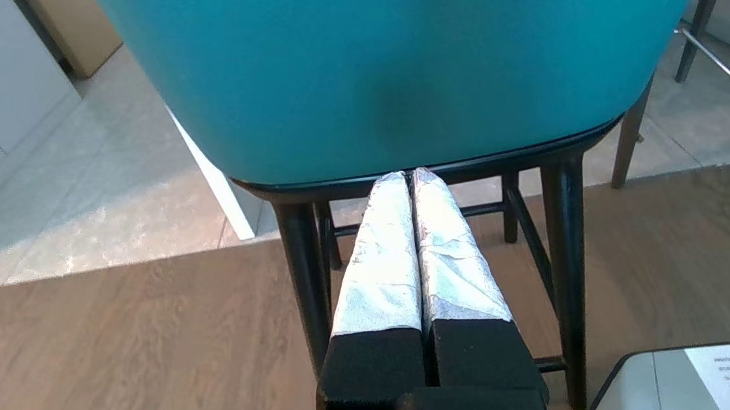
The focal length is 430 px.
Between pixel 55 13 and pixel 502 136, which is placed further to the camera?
pixel 55 13

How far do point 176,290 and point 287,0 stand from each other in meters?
0.97

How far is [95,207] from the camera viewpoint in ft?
4.41

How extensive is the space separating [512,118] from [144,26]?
23.2 centimetres

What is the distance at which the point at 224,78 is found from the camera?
0.25 m

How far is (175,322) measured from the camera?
95.9 centimetres

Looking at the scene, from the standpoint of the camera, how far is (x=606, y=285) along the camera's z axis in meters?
0.84

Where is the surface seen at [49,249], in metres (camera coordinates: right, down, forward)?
(-0.919, 0.130, 1.232)

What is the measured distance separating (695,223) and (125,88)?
227.9 cm

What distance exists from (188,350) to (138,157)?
0.90 m

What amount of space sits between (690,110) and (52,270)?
1822 millimetres

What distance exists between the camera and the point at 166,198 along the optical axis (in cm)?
131.2

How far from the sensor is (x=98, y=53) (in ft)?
7.71

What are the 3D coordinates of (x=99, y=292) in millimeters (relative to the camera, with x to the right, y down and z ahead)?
(-670, 220, 1069)

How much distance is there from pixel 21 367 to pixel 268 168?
1.02 m

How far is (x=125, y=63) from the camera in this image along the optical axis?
7.582 ft

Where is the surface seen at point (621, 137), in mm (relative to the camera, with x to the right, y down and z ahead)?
(575, -152, 942)

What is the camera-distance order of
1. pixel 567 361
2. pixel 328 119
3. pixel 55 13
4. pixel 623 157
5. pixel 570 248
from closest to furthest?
pixel 328 119 → pixel 570 248 → pixel 567 361 → pixel 623 157 → pixel 55 13

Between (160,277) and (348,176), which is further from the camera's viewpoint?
(160,277)

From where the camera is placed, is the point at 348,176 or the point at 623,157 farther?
the point at 623,157

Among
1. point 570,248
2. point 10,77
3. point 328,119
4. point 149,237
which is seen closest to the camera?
point 328,119

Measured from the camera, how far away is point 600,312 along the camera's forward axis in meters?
0.81

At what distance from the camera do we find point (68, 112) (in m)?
1.93
